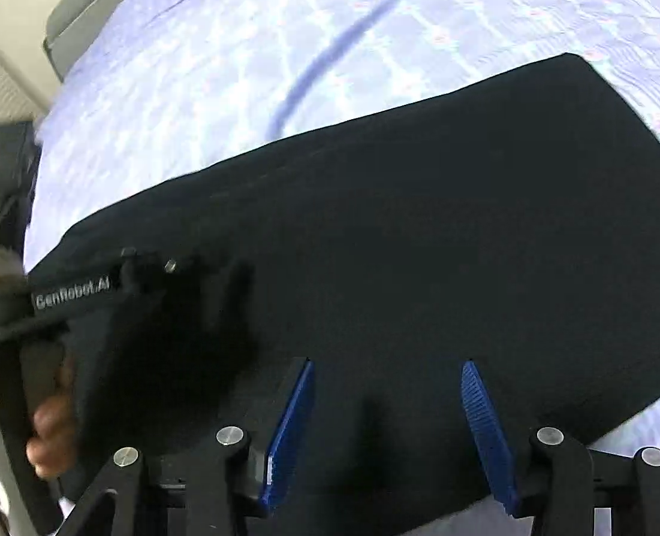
How far would I have to move to get from the surface at column 386, row 270 to the surface at column 340, row 471 in a straight line? About 10.3 centimeters
Does the camera see the surface at column 294, row 266 from a shorter distance than the surface at column 543, row 247? No
Please determine how far apart the surface at column 400, row 393 and the surface at column 294, row 266 are. About 9.3 centimeters
